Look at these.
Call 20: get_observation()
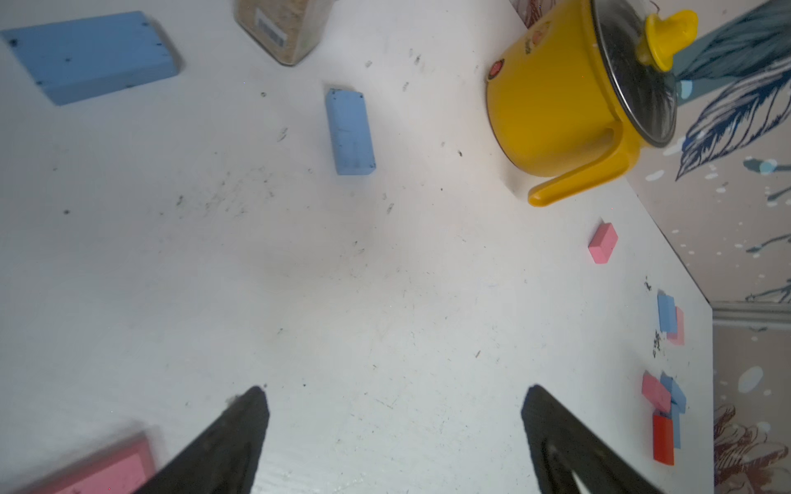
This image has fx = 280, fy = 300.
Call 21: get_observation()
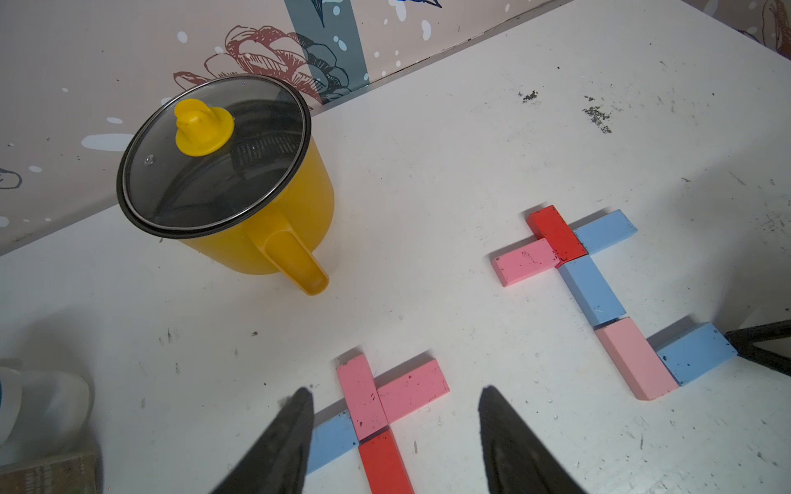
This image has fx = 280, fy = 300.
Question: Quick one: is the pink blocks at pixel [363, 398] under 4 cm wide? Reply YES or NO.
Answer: YES

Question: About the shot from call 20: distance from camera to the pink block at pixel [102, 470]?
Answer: Roughly 12.7 cm.

